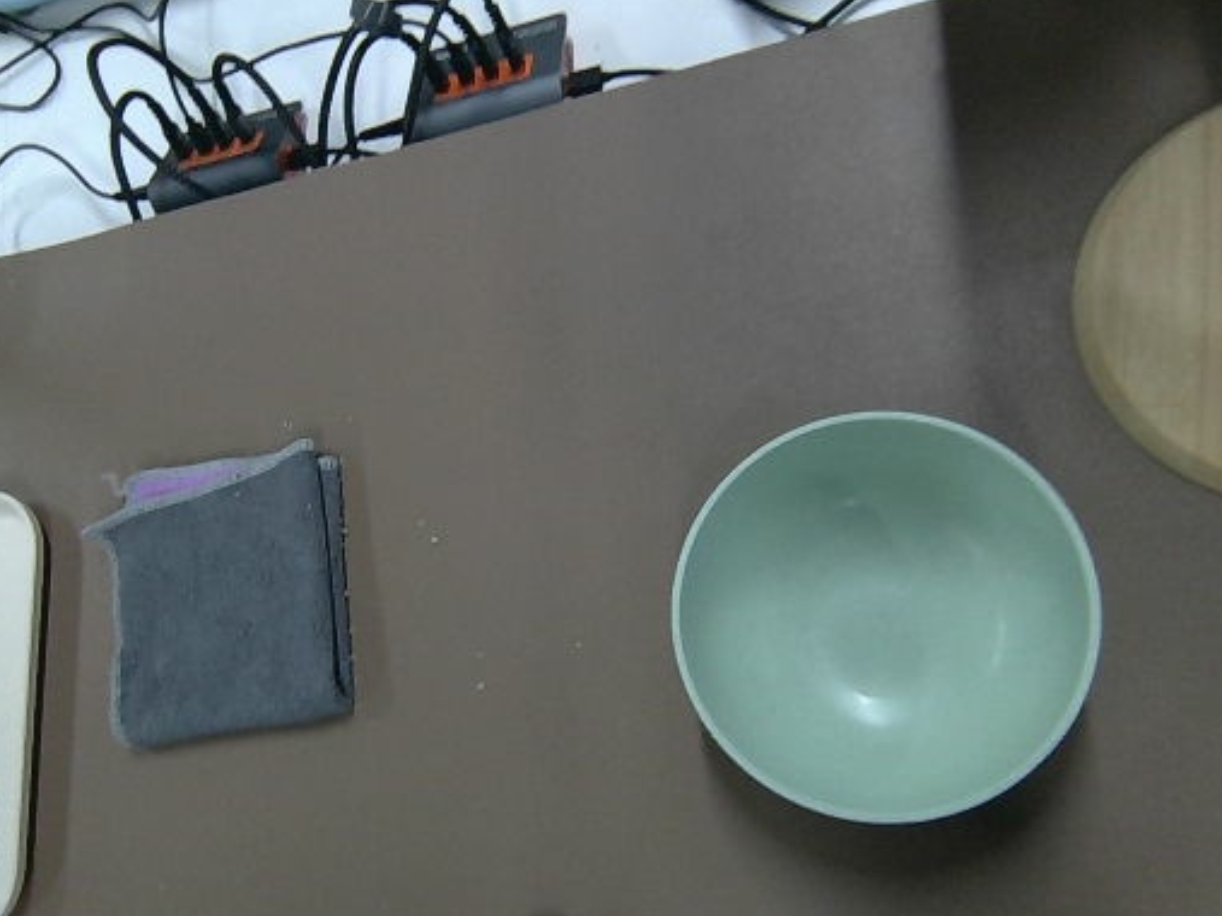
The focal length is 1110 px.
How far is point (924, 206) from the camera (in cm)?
43.7
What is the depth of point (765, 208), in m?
0.460
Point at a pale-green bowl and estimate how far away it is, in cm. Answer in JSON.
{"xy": [888, 596], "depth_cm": 40.9}
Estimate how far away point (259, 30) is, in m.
0.710
